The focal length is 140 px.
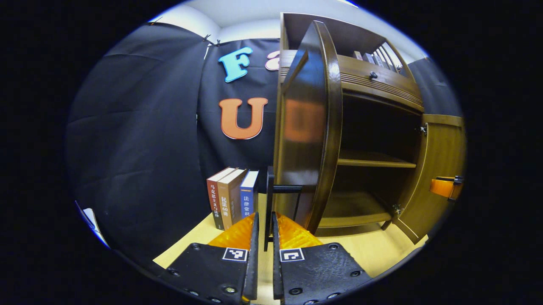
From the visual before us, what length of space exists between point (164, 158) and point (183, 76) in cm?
55.2

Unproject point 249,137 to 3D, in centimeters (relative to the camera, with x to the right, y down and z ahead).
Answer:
(-12.6, -11.2, 81.9)

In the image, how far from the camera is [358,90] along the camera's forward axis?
0.876 feet

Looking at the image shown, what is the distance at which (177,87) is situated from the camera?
21.78 inches

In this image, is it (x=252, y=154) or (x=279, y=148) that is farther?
(x=252, y=154)

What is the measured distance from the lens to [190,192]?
0.72 meters

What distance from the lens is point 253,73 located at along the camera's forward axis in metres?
0.72

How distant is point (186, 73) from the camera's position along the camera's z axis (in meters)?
0.56

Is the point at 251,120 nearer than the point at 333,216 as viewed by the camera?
No

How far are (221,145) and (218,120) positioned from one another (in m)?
0.18

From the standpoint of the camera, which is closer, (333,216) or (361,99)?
(361,99)

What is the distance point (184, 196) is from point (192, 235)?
0.41 m

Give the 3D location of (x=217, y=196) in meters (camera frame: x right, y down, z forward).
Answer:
(-0.170, 0.158, 0.398)

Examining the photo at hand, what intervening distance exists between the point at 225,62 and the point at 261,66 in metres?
0.25

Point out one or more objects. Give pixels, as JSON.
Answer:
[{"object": "pale wooden bench", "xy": [381, 250]}]

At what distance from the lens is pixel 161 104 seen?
49.7cm

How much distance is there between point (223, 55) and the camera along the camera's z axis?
67.1 centimetres

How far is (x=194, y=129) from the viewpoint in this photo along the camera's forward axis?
725 mm
